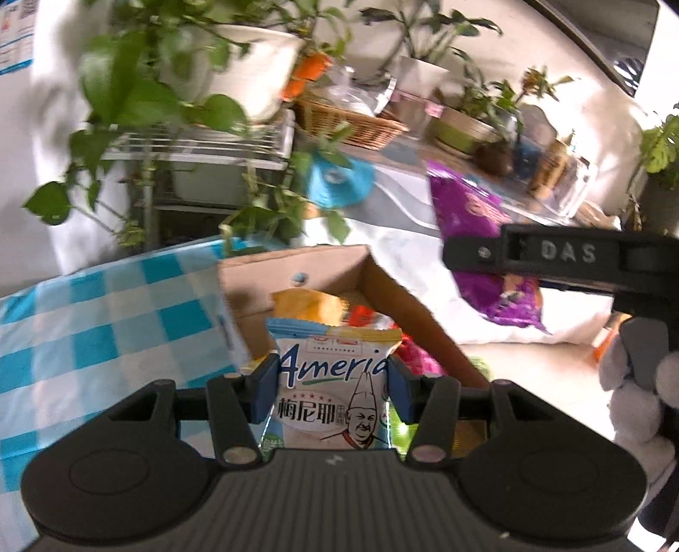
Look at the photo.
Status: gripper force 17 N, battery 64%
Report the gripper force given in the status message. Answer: 17 N
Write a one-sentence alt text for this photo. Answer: Grippers hold colourful snack packets near an open cardboard box, with leafy potted plants behind.
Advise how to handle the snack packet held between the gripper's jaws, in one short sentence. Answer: Grip it gently so the packet doesn't burst or its contents get crushed.
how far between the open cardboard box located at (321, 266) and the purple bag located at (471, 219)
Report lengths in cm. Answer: Close to 22.5 centimetres.
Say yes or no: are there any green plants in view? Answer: Yes, there are.
